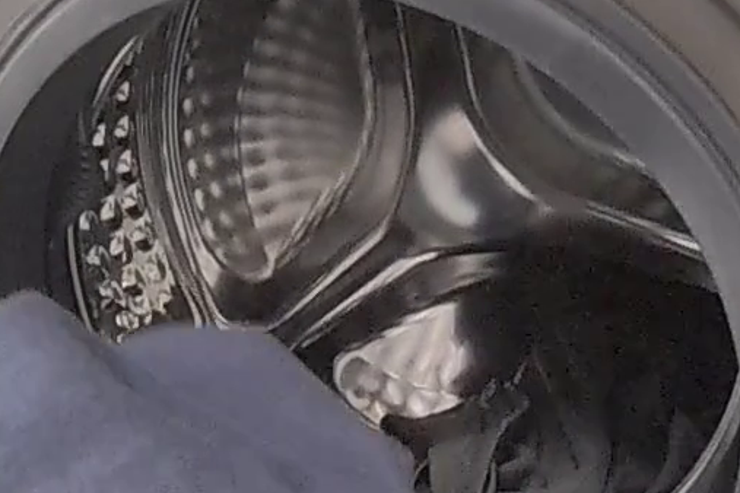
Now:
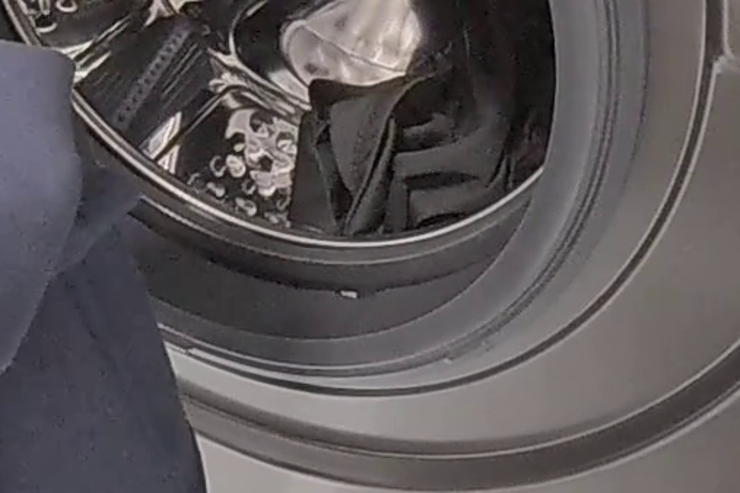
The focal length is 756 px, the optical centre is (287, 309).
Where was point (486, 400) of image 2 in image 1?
out of view
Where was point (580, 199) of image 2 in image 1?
out of view
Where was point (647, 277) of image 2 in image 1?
out of view
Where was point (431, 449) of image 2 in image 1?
out of view
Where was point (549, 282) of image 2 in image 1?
out of view
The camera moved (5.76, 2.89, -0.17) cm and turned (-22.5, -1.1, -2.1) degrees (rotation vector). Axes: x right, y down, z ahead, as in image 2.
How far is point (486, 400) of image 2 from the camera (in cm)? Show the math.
Same point in image 1: out of view, so can't triangulate
Depth by eye ≈ 29.5 cm
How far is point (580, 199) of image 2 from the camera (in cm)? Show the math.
Same point in image 1: out of view, so can't triangulate
Depth by eye ≈ 20.8 cm
